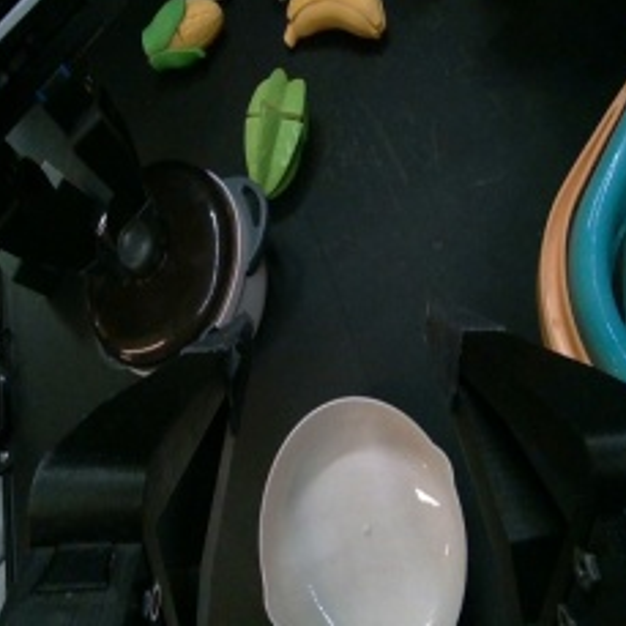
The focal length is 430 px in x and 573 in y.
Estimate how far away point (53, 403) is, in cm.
37.5
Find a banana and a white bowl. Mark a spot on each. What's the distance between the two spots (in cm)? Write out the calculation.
Banana: pixel (337, 4), depth: about 32.3 cm
White bowl: pixel (364, 507), depth: about 24.3 cm
Difference across the image: about 25.2 cm
Depth difference = 32.3 - 24.3 = 8.0 cm
Distance = sqrt(difference across the image^2 + depth difference^2) = sqrt(25.2^2 + 8.0^2) = 26.4 cm
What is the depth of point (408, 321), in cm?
26.3
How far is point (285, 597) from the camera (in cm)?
23.7
